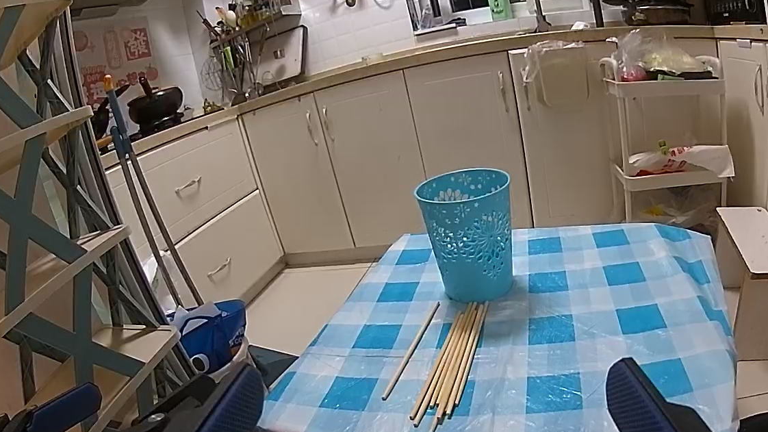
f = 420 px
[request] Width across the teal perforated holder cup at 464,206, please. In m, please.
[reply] Around 0.107 m, I'd say.
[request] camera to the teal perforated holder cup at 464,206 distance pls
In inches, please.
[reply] Somewhere near 20.0 in.
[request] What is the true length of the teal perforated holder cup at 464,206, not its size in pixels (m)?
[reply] My estimate is 0.196 m.
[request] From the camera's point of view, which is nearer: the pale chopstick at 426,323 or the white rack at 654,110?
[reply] The pale chopstick is nearer.
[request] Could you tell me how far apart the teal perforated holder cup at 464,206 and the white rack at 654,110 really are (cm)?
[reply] Roughly 109.4 cm in a straight line.
